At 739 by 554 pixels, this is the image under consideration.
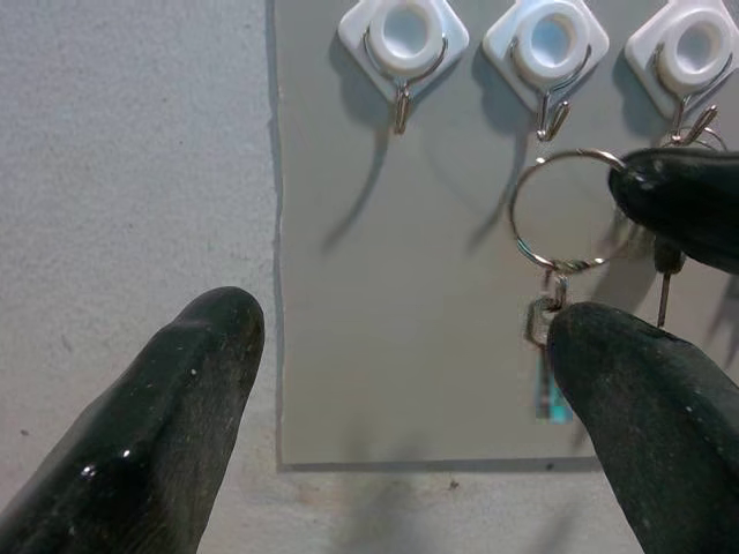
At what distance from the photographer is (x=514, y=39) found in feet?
0.63

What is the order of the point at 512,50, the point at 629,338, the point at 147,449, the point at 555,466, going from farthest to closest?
the point at 555,466 > the point at 512,50 > the point at 629,338 > the point at 147,449

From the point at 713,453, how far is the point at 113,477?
73mm

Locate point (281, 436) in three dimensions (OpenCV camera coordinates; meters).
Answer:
(-0.050, 0.084, 0.245)

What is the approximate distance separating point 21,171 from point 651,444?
25.0 cm

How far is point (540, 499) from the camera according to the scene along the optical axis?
0.27 m

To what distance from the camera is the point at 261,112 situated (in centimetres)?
20.4

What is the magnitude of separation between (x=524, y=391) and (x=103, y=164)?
231mm

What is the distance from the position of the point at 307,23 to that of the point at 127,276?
140mm

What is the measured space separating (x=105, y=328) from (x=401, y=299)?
0.473 ft

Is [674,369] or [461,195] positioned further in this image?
[461,195]

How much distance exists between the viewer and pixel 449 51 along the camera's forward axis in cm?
19.5

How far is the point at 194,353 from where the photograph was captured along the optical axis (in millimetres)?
70

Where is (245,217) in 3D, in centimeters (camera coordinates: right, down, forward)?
(-6.0, -2.7, 21.5)

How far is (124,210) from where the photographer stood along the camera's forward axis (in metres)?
0.21

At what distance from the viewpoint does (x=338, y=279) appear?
0.22 meters

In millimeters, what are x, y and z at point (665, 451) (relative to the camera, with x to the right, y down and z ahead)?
(41, 25, 66)

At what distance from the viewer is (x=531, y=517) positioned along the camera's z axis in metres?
0.27

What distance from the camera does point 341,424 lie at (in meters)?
0.24

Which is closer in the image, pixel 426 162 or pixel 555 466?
pixel 426 162

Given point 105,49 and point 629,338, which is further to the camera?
point 105,49

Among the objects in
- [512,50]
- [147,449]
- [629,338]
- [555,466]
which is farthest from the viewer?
[555,466]

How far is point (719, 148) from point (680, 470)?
0.21 meters
